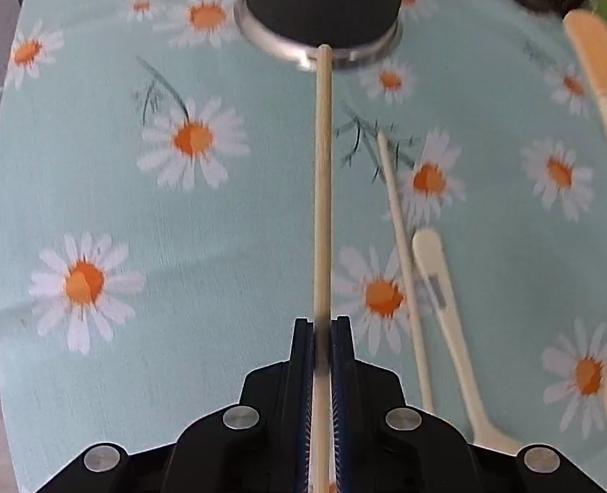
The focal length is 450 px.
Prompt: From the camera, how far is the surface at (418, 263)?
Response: 0.222 metres.

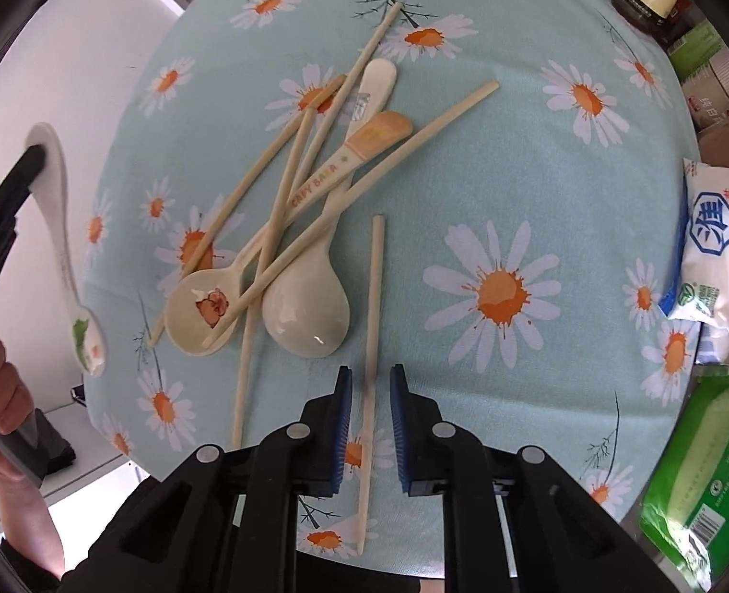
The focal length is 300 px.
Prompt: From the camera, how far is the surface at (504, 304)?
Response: 0.119 metres.

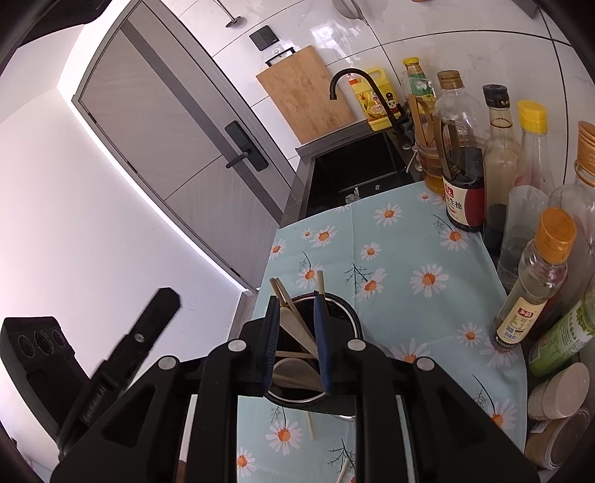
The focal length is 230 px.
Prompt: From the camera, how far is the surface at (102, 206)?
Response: 1.002 metres.

